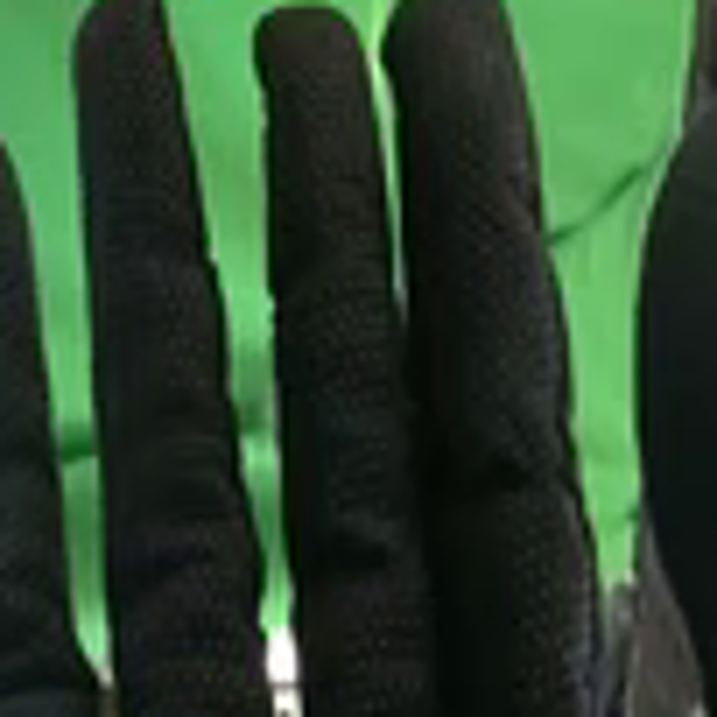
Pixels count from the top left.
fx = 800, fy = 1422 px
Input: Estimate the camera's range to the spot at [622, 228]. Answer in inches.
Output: The spot at [622, 228] sits about 60.4 in away.
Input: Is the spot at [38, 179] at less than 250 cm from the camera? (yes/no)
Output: yes
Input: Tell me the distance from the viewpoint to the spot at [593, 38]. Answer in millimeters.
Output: About 1485 mm from the camera.
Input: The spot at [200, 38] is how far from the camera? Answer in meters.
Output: Maybe 1.388 m.
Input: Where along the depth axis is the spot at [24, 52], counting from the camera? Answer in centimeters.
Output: Around 133.4 cm.
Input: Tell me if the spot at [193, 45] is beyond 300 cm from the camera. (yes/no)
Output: no
